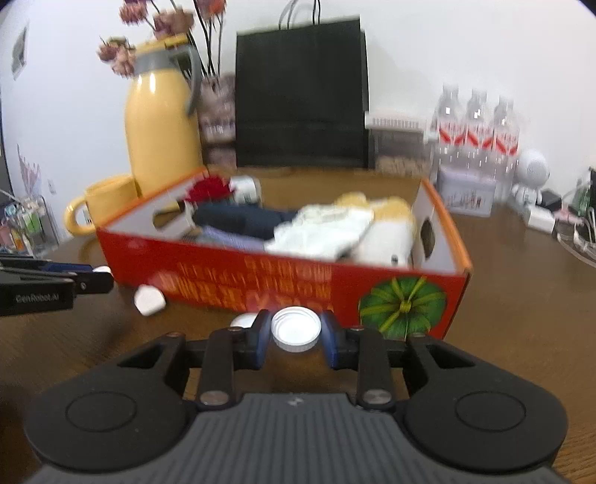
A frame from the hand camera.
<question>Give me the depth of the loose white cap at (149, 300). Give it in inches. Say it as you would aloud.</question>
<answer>Nine inches</answer>
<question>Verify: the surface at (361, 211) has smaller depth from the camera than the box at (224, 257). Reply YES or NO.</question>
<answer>NO</answer>
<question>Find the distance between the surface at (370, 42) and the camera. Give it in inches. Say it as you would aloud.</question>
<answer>Seventeen inches</answer>
